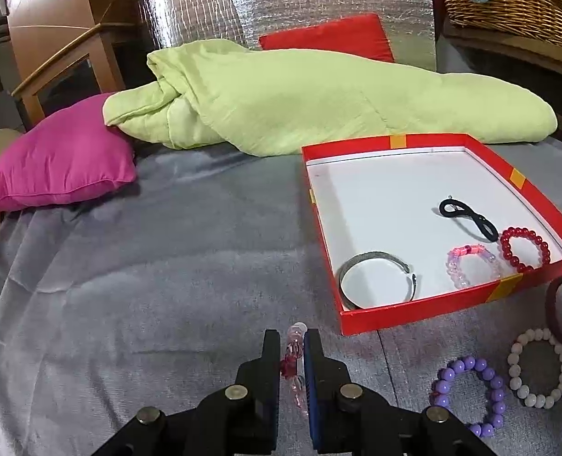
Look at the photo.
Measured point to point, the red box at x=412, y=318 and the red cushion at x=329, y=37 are 91.4 centimetres apart.
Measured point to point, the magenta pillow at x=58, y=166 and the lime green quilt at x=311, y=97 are 45.8 centimetres apart.
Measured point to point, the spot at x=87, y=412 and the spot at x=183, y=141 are 41.6 centimetres apart.
